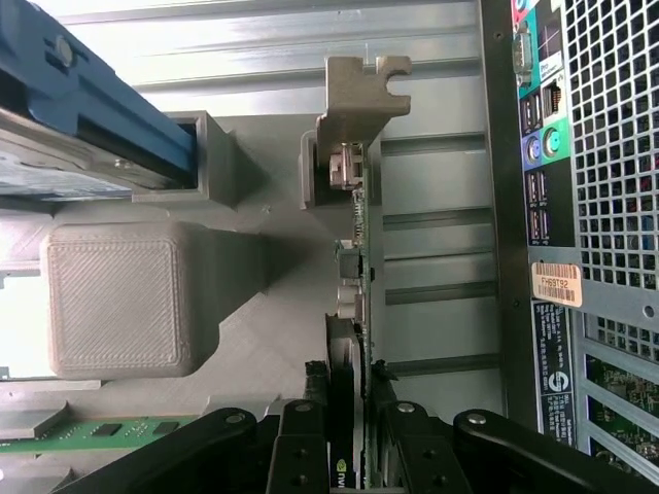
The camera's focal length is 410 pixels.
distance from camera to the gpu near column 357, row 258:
143 mm
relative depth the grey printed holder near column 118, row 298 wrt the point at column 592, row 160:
-80 mm
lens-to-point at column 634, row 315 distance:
134 mm
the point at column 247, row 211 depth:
211 mm
